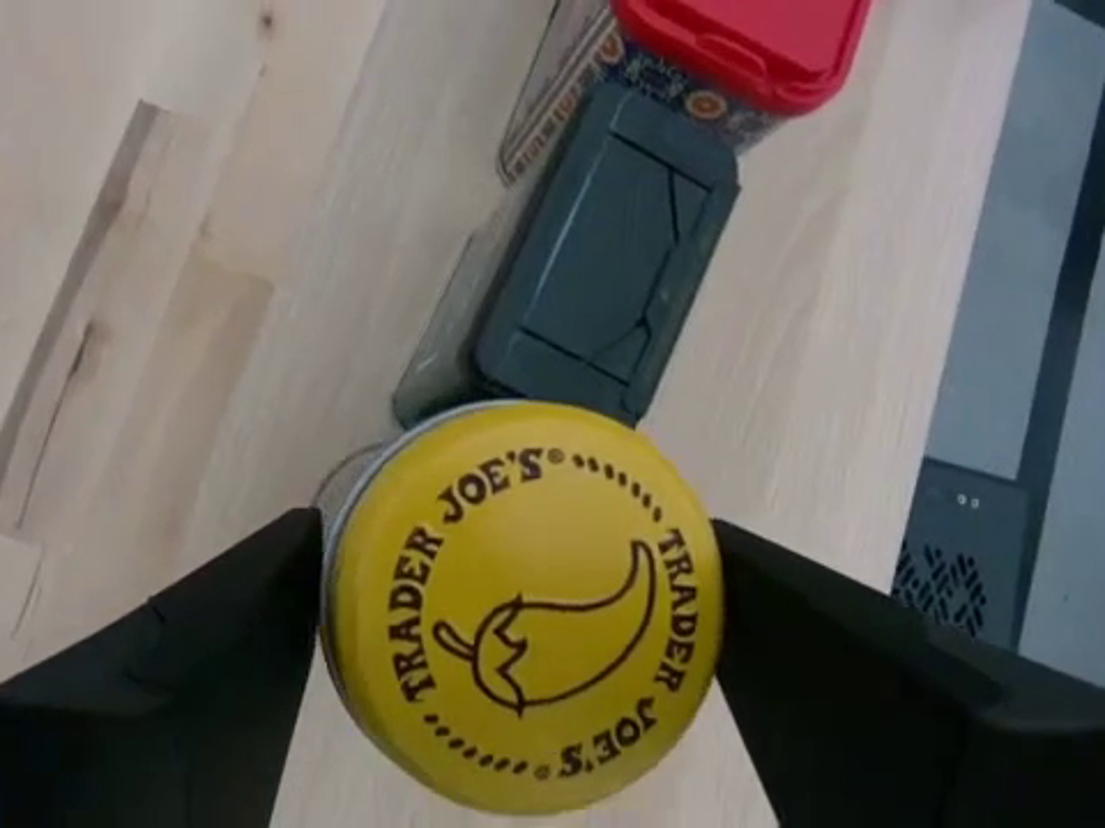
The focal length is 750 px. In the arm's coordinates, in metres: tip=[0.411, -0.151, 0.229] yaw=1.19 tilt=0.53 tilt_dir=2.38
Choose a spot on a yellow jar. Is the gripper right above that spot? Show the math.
Yellow jar: pixel (521, 603)
Where the gripper would land: (514, 547)
Gap right in the picture ≈ -0.007 m
Gap up in the picture ≈ -0.005 m
Picture right, in the arm's axes = (cos(yaw), sin(yaw)) = (cos(1.19), sin(1.19)) = (0.372, 0.928)
Picture up, in the arm's axes = (-sin(yaw), cos(yaw)) = (-0.928, 0.372)
Move = gap right × picture right + gap up × picture up = -0.007 × (0.372, 0.928) + (-0.005) × (-0.928, 0.372) = (0.002, -0.008) m
Target = tip + move = (0.411, -0.151) + (0.002, -0.008) = (0.413, -0.159) m
Length of the move = √(0.002² + (-0.008)²) = 0.008 m
Lined up (within 0.02 m)? 0.008 < 0.02, so yes
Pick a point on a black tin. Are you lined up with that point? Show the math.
Black tin: pixel (606, 242)
Where the gripper would land: (514, 547)
Gap right in the picture ≈ 0.017 m
Gap up in the picture ≈ 0.050 m
Picture right, in the arm's axes = (cos(yaw), sin(yaw)) = (cos(1.19), sin(1.19)) = (0.372, 0.928)
Picture up, in the arm's axes = (-sin(yaw), cos(yaw)) = (-0.928, 0.372)
Move = gap right × picture right + gap up × picture up = 0.017 × (0.372, 0.928) + 0.050 × (-0.928, 0.372) = (-0.040, 0.034) m
Target = tip + move = (0.411, -0.151) + (-0.040, 0.034) = (0.371, -0.117) m
Length of the move = √((-0.040)² + 0.034²) = 0.052 m
Lined up (within 0.02 m)? 0.052 ≥ 0.02, so no
